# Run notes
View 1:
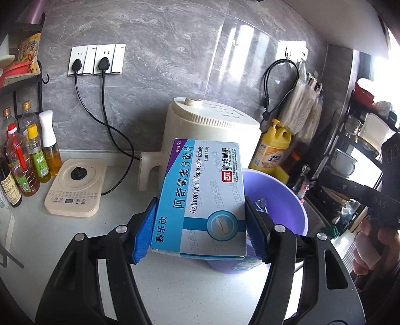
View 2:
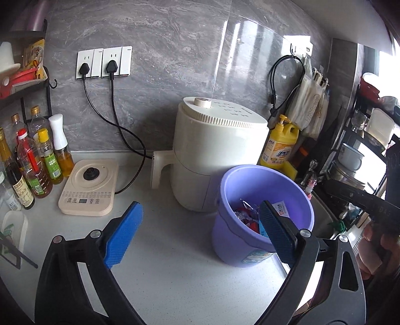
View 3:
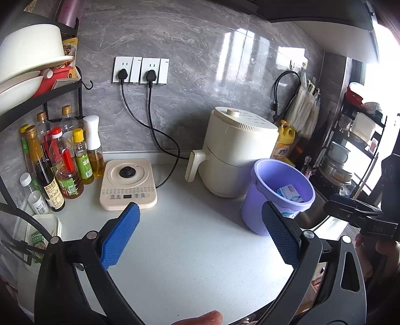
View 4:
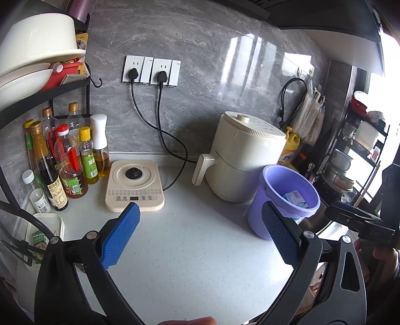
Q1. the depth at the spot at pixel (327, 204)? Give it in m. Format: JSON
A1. {"result_m": 0.569}

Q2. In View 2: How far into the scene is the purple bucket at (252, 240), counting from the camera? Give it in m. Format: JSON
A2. {"result_m": 0.177}

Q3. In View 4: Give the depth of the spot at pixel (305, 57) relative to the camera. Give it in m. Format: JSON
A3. {"result_m": 0.503}

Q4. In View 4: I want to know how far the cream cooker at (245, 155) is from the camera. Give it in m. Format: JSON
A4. {"result_m": 0.400}

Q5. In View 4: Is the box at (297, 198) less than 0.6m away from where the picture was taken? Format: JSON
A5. {"result": true}

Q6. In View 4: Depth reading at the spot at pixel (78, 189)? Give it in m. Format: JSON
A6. {"result_m": 0.335}

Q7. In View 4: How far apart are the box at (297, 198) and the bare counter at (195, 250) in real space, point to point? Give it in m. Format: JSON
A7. {"result_m": 0.316}

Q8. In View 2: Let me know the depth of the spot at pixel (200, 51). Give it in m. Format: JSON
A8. {"result_m": 0.368}

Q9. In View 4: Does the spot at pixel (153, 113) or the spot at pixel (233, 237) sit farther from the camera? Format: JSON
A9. {"result": "spot at pixel (153, 113)"}

